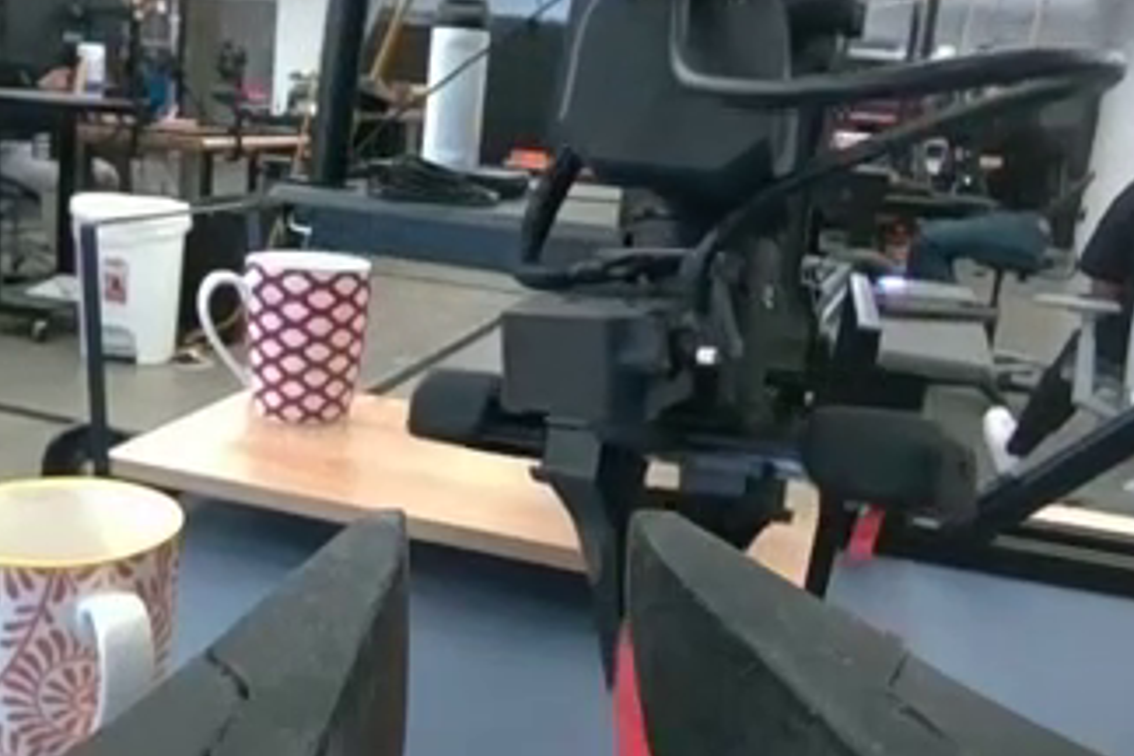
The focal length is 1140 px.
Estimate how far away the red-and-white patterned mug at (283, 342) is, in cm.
77.4
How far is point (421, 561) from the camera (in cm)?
65.1
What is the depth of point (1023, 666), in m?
0.585
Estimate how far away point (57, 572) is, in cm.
36.3
